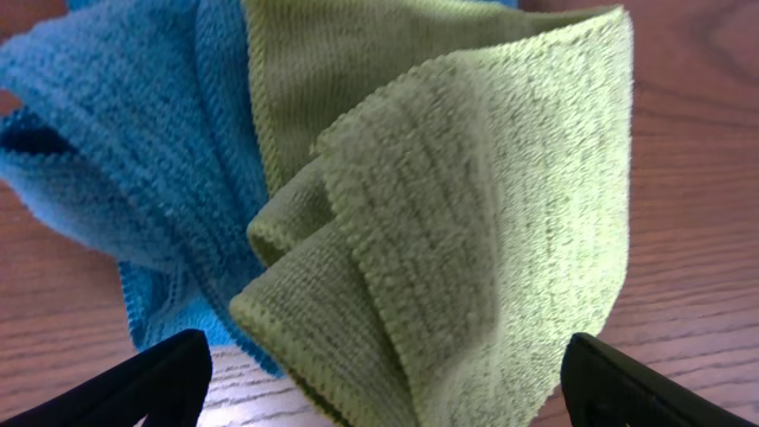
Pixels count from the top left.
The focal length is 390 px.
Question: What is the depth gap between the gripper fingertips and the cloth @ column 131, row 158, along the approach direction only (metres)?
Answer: 0.02 m in the pointing direction.

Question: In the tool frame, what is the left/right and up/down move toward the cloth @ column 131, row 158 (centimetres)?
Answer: To line the gripper up with the cloth @ column 131, row 158 in its own frame, it should move 6 cm to the left and 4 cm up.

